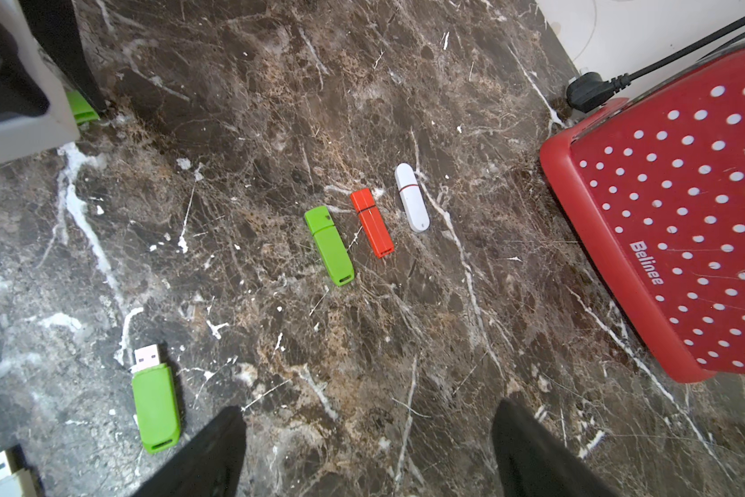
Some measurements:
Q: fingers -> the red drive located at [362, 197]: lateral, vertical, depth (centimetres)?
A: 1.0 centimeters to the left, then 1.2 centimeters up, then 17.8 centimeters forward.
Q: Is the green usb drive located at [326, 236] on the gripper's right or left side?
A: Left.
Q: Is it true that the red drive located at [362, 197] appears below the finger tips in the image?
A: No.
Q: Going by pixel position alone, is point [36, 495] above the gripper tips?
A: No.
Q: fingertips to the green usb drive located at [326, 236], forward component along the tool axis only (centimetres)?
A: ~14.7 centimeters.
